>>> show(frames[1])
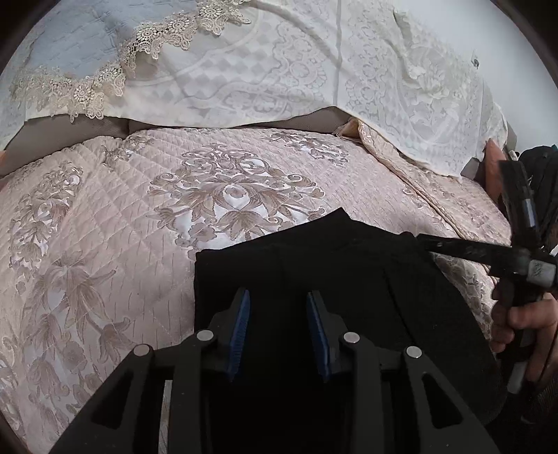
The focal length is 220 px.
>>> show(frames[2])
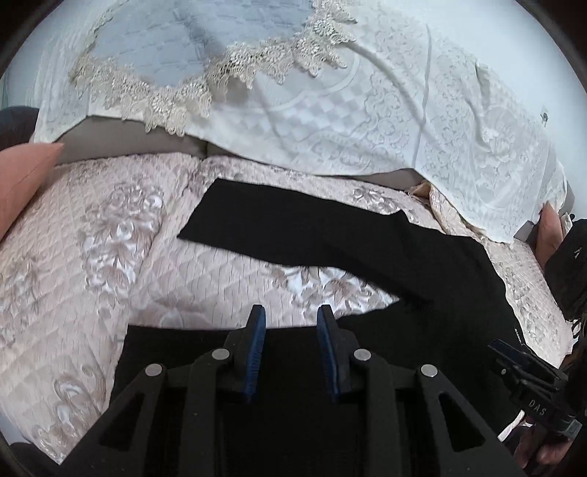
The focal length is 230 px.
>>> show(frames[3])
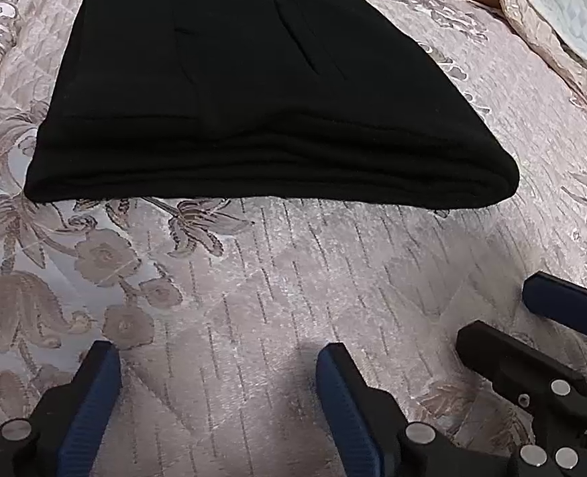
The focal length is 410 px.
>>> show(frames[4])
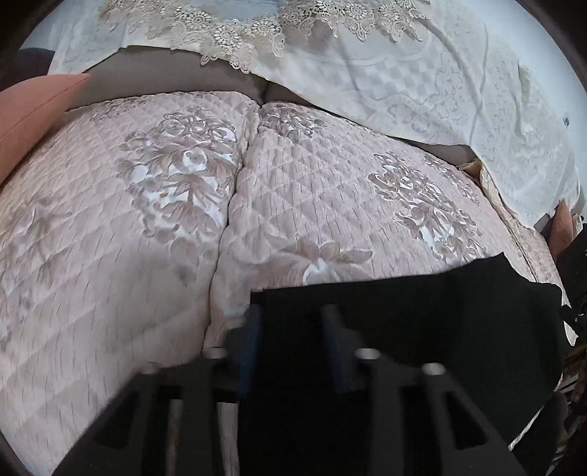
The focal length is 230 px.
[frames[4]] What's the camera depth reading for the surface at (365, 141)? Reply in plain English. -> Somewhere near 12.8 inches.
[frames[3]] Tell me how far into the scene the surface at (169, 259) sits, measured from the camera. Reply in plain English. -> Around 5.4 inches.
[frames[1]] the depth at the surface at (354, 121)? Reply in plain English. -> 16.7 inches.
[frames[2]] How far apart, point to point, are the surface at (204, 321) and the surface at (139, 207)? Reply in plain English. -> 9.4 inches or so.
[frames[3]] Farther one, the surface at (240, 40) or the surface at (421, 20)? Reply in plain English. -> The surface at (421, 20) is more distant.
